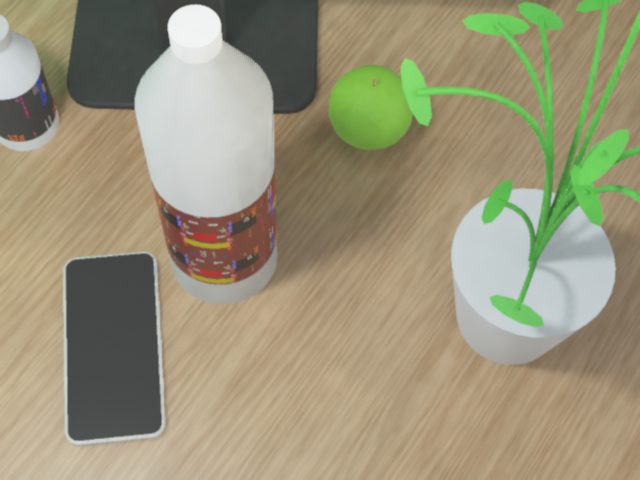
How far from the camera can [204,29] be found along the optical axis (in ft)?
2.12

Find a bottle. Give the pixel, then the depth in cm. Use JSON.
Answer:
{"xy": [211, 159], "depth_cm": 70.0}

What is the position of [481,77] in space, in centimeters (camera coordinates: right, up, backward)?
(14.5, 14.6, -101.0)

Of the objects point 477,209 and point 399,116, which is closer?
point 477,209

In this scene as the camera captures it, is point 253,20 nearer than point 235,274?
No

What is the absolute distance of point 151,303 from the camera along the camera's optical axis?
89.9 cm

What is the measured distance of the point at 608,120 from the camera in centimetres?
99.3

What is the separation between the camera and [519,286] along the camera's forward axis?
2.640ft

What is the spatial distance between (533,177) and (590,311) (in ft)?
0.65

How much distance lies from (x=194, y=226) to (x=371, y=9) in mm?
353

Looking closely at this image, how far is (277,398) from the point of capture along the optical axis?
87.6cm

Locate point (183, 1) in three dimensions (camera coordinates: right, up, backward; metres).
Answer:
(-0.113, 0.198, -0.934)

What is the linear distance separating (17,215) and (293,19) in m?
0.30

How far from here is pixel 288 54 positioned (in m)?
1.00

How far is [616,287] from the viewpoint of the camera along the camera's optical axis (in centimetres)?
92.3

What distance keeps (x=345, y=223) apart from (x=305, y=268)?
0.05m

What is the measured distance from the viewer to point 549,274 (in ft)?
2.66

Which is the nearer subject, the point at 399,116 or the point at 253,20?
the point at 399,116
